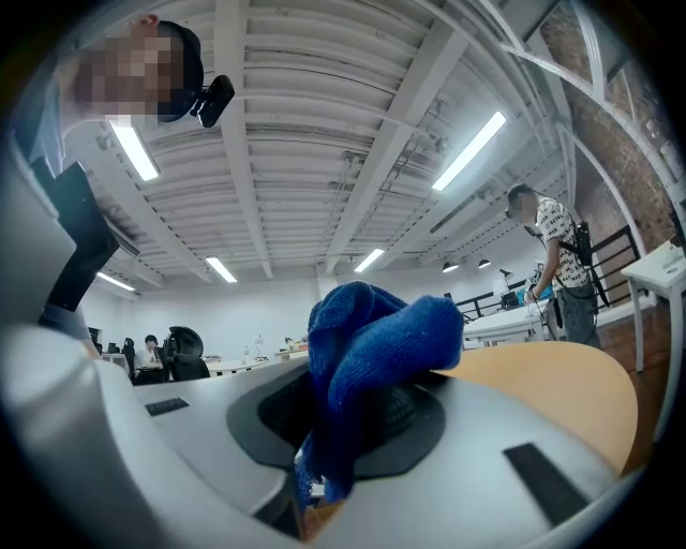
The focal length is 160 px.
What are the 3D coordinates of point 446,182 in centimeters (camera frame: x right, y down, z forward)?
(127.3, -110.6, 162.3)

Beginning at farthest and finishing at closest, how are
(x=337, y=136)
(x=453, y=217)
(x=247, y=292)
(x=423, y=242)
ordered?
(x=423, y=242) → (x=247, y=292) → (x=453, y=217) → (x=337, y=136)

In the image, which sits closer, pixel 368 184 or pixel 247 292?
pixel 368 184

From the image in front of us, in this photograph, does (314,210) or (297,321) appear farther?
(297,321)

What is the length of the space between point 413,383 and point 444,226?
13.164 ft

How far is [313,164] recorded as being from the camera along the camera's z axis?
1.754 m

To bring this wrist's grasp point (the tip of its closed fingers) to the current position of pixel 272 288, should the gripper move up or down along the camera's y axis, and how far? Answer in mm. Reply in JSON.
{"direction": "down", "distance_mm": 324}

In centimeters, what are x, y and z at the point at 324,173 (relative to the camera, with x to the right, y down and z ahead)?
(-22.7, -130.7, 190.8)

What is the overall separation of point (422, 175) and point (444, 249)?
2.620 m

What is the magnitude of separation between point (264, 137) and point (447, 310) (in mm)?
2052

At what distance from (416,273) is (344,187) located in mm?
3655

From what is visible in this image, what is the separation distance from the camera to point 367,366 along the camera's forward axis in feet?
0.220

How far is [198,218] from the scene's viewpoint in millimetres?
2022

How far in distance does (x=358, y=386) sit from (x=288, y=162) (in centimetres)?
217.9

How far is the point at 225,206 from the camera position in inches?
79.17

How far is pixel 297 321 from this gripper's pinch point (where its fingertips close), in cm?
390.0

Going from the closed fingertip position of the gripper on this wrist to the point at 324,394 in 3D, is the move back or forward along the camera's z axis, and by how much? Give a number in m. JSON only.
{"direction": "back", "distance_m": 0.031}

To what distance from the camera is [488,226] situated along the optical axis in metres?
3.301

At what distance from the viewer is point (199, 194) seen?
1.667m

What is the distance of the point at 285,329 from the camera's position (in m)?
3.553

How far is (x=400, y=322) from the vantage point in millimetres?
73

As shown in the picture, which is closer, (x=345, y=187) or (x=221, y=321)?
(x=345, y=187)

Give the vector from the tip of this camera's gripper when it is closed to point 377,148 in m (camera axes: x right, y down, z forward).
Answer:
(0.412, -1.460, 1.431)

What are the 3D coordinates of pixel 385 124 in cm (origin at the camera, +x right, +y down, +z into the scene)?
(45.6, -155.6, 131.4)

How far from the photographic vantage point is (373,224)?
10.563 feet

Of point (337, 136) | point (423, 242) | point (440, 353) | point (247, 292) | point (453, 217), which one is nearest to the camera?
point (440, 353)

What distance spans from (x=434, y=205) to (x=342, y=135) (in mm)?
2229
